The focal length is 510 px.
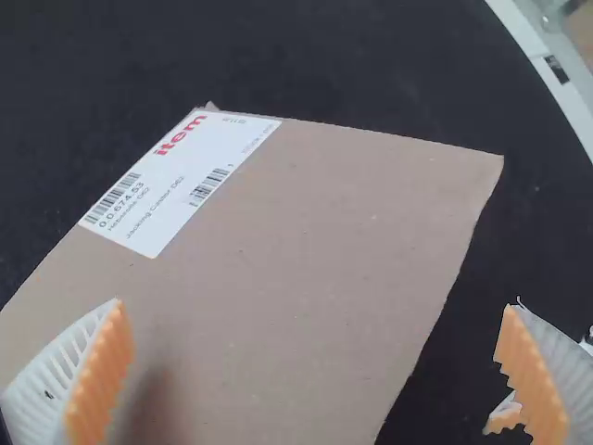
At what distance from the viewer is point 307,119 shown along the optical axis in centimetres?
35.1

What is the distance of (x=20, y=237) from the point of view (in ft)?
0.753

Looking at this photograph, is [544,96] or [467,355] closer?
[467,355]

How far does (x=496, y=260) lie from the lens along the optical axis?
39.1cm

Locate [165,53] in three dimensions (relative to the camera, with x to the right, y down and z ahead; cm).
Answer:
(-10.6, -12.2, 31.8)

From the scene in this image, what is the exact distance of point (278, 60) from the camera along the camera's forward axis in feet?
1.189

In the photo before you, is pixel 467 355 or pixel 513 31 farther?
pixel 513 31

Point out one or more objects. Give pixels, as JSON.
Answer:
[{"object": "lid", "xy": [306, 269]}, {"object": "white label", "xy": [177, 181]}]

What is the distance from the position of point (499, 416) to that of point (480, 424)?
0.069 ft

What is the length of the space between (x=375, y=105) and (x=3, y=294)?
303mm

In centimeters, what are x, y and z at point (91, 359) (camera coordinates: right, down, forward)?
(-5.1, 2.9, 10.2)

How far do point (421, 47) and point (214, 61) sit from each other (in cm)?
21.9

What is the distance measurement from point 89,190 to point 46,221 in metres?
0.032

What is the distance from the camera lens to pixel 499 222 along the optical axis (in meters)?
0.411

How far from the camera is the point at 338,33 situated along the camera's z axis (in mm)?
407

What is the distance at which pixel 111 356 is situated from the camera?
112 millimetres

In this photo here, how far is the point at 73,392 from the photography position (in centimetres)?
9.1

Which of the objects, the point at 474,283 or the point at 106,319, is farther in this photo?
the point at 474,283
